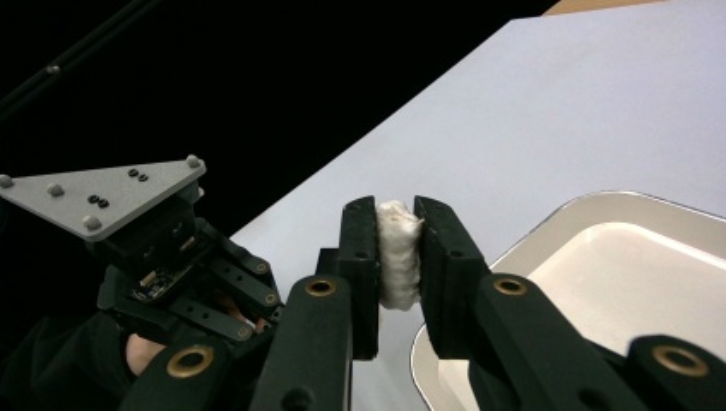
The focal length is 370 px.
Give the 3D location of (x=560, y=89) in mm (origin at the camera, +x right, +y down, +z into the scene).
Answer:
(177, -103, 330)

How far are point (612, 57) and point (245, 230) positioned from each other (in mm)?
444

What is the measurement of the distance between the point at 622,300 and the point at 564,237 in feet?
0.154

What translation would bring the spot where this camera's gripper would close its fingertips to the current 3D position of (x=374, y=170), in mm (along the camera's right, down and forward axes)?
(4, -46, 307)

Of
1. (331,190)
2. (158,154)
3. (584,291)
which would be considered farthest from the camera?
(158,154)

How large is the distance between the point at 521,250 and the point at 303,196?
31.4cm

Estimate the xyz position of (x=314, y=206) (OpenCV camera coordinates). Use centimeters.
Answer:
(-5.6, 0.2, 43.5)

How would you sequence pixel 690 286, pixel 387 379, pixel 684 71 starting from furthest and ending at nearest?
pixel 684 71
pixel 387 379
pixel 690 286

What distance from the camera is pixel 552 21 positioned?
452mm

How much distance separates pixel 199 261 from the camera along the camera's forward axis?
0.223 metres

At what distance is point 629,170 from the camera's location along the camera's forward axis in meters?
0.226

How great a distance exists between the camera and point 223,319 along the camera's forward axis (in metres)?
0.206

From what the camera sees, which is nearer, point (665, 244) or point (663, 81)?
point (665, 244)

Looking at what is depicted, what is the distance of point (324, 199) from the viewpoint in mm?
435

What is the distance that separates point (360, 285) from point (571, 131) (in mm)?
273

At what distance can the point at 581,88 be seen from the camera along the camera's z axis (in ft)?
1.037

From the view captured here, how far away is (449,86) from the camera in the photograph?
18.95 inches

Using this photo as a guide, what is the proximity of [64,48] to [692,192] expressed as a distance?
122.1cm

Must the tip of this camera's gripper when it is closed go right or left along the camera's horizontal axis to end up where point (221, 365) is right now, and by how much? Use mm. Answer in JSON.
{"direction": "left", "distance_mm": 29}

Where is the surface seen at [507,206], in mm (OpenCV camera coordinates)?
(102, 1, 262)

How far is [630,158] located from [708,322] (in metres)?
0.118

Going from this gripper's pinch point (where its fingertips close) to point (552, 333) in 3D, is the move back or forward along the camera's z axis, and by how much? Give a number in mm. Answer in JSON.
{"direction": "back", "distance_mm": 57}

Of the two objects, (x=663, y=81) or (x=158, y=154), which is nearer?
(x=663, y=81)

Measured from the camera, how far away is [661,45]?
0.298 m

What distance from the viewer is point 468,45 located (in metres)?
1.187

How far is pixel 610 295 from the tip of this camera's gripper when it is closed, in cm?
13.3
